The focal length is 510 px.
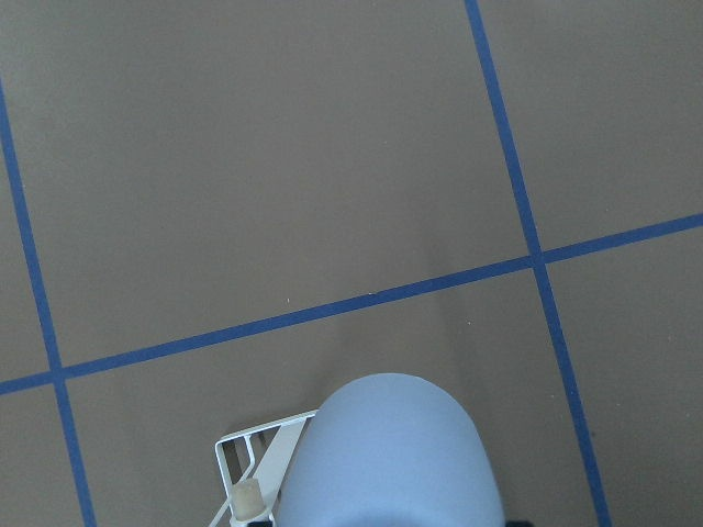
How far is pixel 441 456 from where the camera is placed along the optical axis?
0.141 meters

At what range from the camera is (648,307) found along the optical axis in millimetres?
408

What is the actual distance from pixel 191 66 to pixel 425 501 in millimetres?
407

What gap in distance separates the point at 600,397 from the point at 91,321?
0.419 metres

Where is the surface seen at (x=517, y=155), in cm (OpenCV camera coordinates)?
(13.6, -9.0, 41.6)

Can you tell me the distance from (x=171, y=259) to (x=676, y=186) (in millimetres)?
415

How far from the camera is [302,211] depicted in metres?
0.420

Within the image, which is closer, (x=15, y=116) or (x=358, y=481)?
(x=358, y=481)

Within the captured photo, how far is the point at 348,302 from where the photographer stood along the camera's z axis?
416 millimetres

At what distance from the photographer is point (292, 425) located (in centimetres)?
39.4

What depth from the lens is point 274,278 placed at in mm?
419

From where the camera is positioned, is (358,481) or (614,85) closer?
(358,481)

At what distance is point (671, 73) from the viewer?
414 mm

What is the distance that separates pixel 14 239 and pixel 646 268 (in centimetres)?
52.2

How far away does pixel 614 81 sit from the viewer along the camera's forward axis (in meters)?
0.415

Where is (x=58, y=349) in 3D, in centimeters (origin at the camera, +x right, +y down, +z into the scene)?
(-24.4, 7.0, 42.4)

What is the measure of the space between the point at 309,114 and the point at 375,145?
6.1 cm

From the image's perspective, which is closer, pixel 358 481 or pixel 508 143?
pixel 358 481

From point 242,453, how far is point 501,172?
31.1cm

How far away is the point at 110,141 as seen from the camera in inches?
16.86

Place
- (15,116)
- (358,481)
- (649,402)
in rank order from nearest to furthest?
(358,481) → (649,402) → (15,116)

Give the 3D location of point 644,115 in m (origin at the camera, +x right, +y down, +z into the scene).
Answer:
(0.238, -0.122, 0.413)

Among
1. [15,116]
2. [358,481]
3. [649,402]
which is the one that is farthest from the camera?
[15,116]
